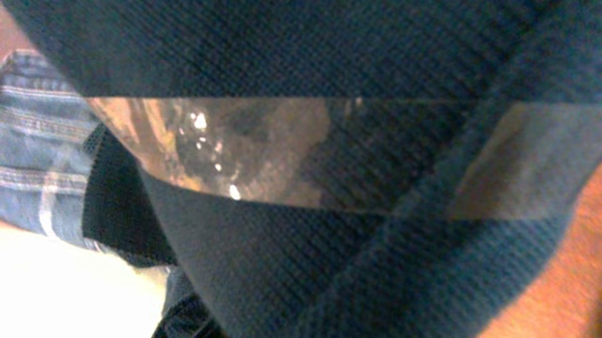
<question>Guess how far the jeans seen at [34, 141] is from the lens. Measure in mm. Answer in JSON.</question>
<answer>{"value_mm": 245}</answer>
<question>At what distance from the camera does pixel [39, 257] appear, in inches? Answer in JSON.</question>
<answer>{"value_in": 10.4}</answer>
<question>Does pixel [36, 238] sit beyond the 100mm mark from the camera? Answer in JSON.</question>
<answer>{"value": true}</answer>
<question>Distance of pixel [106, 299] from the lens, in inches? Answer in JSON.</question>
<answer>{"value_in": 9.8}</answer>
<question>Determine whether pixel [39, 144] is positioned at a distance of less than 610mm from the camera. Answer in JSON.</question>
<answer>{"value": true}</answer>
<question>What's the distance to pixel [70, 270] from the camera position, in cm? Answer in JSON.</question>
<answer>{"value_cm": 25.8}</answer>
